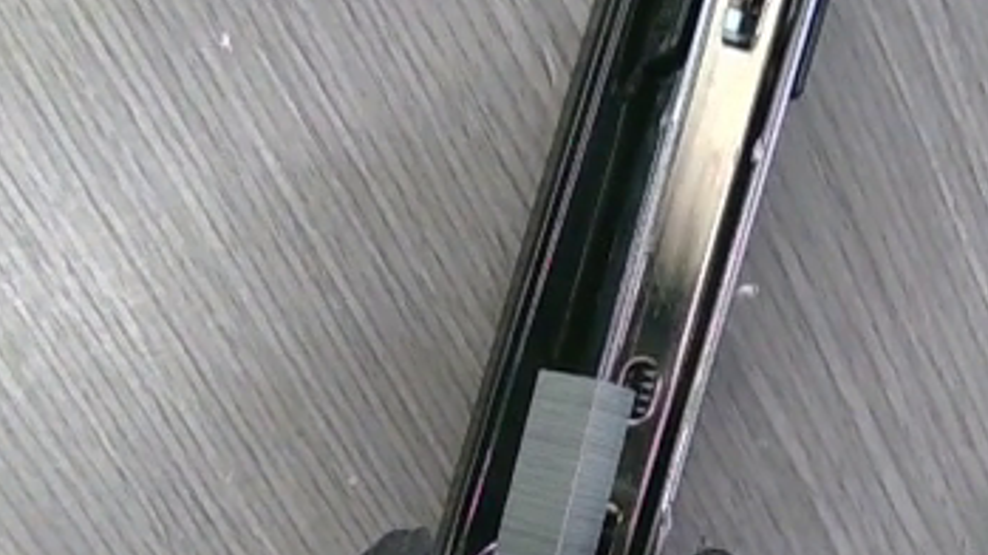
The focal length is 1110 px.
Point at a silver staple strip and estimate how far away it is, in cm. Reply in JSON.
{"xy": [573, 445], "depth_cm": 15.9}
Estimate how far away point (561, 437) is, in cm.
16.0
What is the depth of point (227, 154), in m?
0.168
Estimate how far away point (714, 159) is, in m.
0.162
